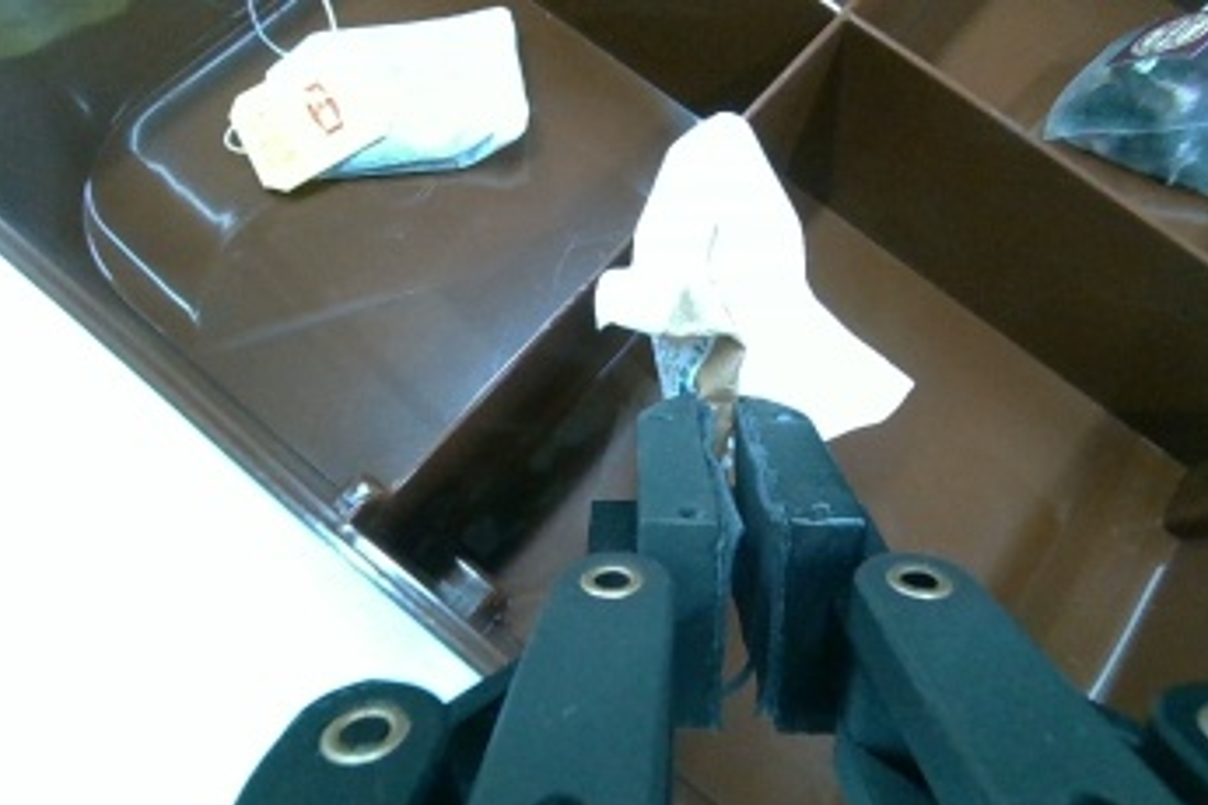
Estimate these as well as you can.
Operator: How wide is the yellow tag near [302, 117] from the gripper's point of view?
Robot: For the yellow tag near [302, 117], the width is 3.1 cm.
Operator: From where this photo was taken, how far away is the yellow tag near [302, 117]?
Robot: The yellow tag near [302, 117] has a depth from the camera of 17.1 cm.
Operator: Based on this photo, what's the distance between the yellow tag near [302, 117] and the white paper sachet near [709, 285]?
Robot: Going straight from the yellow tag near [302, 117] to the white paper sachet near [709, 285] covers 12.1 cm.
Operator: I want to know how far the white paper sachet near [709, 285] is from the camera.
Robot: In this image, the depth of the white paper sachet near [709, 285] is roughly 10.3 cm.
